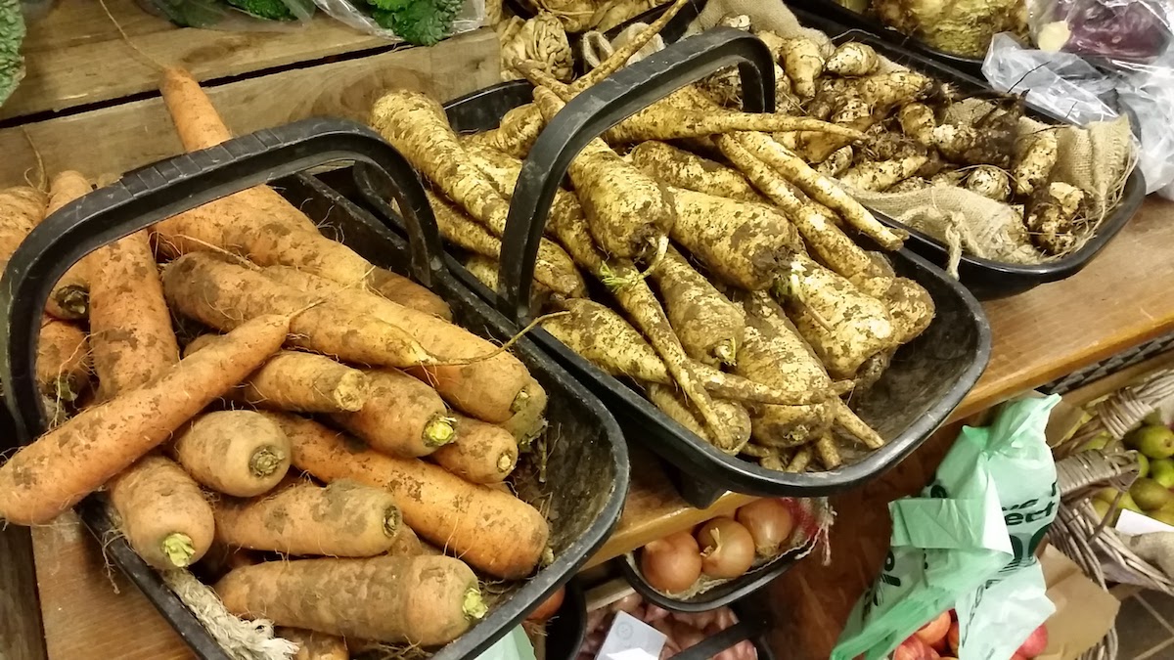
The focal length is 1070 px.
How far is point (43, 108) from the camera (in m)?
0.86
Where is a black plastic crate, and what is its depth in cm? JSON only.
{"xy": [692, 456], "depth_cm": 66.6}
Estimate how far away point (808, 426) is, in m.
0.70
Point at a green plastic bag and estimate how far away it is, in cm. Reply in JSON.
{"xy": [968, 544], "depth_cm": 85.5}
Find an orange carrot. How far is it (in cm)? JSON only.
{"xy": [430, 501], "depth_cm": 64.7}
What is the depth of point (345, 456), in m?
0.66
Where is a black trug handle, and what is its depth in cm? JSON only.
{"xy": [606, 116], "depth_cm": 65.5}
